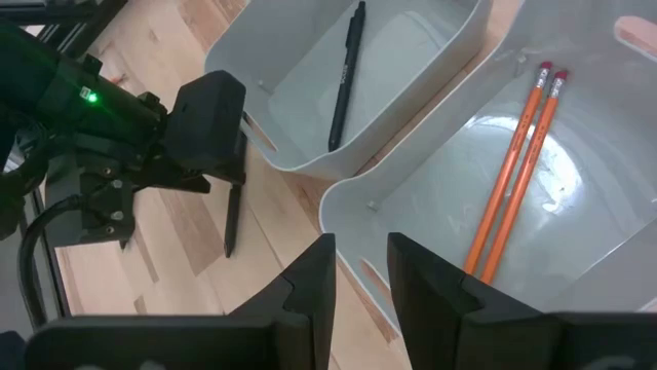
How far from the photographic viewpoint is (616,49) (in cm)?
18.9

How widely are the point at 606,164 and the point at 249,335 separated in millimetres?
258

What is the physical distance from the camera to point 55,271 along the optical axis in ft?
1.394

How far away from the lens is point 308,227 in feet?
0.957

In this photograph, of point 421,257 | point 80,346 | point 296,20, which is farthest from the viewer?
point 296,20

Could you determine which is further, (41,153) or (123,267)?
(123,267)

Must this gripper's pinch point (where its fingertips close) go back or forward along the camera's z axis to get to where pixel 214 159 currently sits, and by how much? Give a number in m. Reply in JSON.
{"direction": "forward", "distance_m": 0.095}

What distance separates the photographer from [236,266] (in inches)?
12.37

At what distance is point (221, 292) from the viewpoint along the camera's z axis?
317 mm

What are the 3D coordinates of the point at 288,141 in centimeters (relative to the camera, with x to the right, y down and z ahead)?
(-3.7, -4.2, 30.8)

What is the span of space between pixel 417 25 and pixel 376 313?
239 mm

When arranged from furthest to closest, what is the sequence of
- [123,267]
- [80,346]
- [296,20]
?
1. [123,267]
2. [296,20]
3. [80,346]

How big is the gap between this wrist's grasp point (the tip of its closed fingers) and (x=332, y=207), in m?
0.099

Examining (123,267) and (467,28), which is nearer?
(467,28)

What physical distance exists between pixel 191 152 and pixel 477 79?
0.610 feet

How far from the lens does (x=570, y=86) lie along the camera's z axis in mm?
225

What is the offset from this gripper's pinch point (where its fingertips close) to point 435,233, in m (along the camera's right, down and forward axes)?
(0.068, 0.016, 0.137)

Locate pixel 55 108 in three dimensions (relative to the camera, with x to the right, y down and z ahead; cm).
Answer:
(-15.6, -4.5, 18.9)

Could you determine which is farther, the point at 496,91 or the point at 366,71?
the point at 366,71

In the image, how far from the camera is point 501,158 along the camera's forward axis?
236 millimetres

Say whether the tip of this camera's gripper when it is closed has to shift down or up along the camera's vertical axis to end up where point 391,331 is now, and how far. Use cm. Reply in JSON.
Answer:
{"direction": "down", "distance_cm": 8.9}

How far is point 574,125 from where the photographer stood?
0.222 meters

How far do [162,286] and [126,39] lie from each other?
0.344 metres

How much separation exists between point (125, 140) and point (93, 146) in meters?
0.020

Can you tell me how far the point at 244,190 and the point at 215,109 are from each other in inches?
5.39

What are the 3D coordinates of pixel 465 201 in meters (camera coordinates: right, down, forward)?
(0.099, 0.011, 0.241)

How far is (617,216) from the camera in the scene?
205 mm
